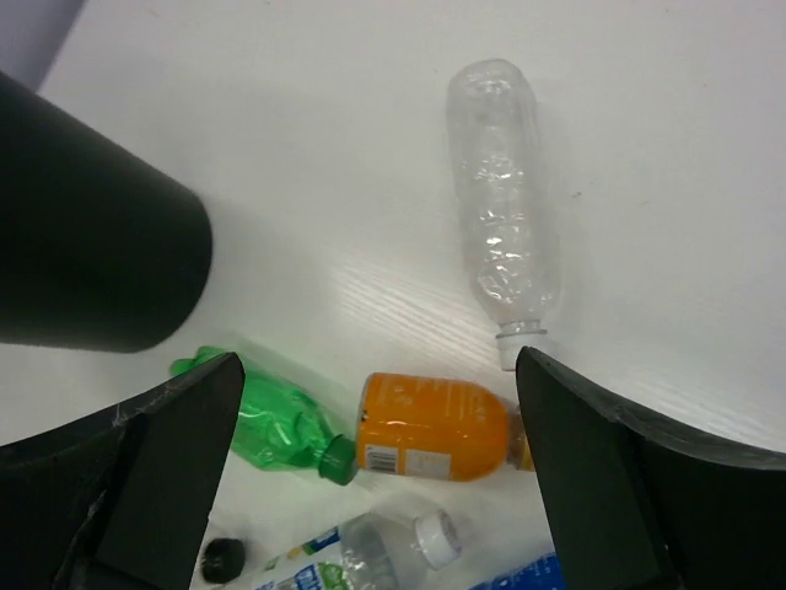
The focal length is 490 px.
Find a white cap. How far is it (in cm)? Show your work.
Pixel: (435, 529)
Endpoints: (419, 546), (456, 533)
Span in pixels = sqrt((456 - 419)^2 + (546 - 533)^2) = 39 px
True span: about 2.4 cm
Depth = focal length * true span / span in pixels = 490 * 2.4 / 39 = 30.2 cm
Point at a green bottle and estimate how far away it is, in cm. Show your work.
Pixel: (283, 430)
Endpoints: (274, 469), (309, 396)
Span in pixels = sqrt((309 - 274)^2 + (469 - 396)^2) = 81 px
True span: about 5.6 cm
Depth = focal length * true span / span in pixels = 490 * 5.6 / 81 = 33.9 cm
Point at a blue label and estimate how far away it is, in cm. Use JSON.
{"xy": [538, 572], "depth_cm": 27.7}
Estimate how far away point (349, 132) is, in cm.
43.9
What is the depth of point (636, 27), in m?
0.374
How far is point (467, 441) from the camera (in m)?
0.286
